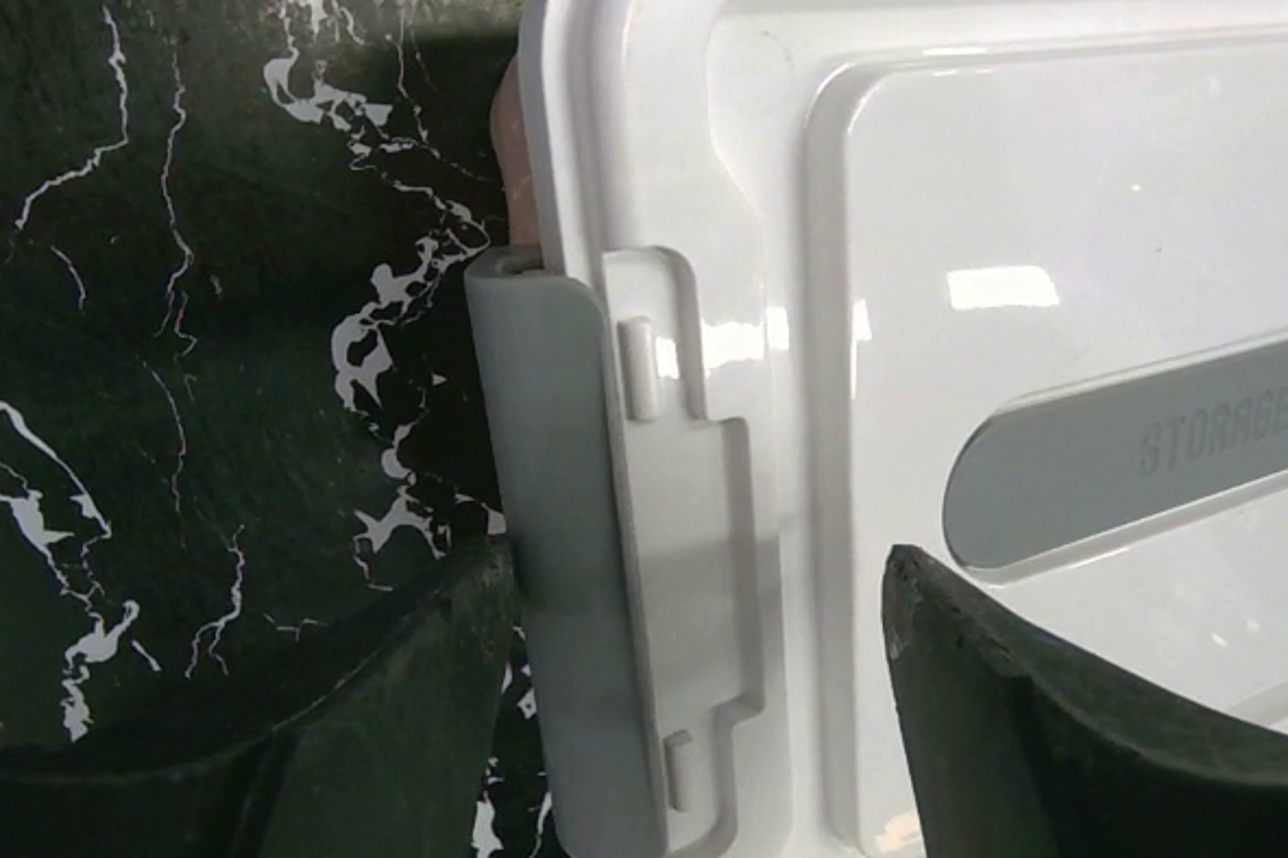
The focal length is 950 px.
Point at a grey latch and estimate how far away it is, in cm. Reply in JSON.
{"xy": [537, 314], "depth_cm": 12.7}
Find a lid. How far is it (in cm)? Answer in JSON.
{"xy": [1062, 207], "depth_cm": 16.3}
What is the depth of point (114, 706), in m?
0.26
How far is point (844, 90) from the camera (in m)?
0.14
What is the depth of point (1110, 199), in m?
0.17
